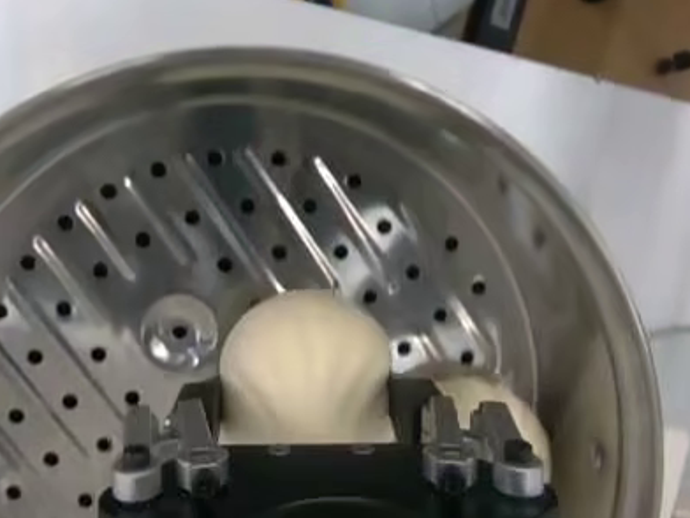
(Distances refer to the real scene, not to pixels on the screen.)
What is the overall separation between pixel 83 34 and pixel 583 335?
13.38 inches

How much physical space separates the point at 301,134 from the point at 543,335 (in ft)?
0.46

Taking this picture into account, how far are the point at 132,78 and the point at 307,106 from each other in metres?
0.09

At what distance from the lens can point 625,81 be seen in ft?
4.17

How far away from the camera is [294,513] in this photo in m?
0.13

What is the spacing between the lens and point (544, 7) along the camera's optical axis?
1209 millimetres

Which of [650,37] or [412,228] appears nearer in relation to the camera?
[412,228]

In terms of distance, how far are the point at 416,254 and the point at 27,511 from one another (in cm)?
21.2

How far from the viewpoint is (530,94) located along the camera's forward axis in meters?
0.44

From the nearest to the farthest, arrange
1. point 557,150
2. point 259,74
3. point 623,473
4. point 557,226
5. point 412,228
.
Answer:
point 259,74 < point 557,226 < point 623,473 < point 412,228 < point 557,150

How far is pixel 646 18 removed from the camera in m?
1.26

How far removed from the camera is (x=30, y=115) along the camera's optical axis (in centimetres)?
16.2

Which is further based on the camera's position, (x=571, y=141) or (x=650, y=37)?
(x=650, y=37)

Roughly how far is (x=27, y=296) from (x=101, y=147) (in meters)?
0.07

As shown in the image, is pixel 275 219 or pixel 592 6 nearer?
pixel 275 219

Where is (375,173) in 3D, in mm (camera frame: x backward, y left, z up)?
(-259, -13, 38)

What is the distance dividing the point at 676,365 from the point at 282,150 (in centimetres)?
38.6

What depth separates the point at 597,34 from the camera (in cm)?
124.1

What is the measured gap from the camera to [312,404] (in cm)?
20.6

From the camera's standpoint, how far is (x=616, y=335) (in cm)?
21.8

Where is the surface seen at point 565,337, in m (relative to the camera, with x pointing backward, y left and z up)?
(-0.251, -0.091, -0.032)

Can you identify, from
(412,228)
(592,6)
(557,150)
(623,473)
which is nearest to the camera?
(623,473)

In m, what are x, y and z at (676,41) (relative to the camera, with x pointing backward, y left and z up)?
(-1.280, -0.686, 0.453)
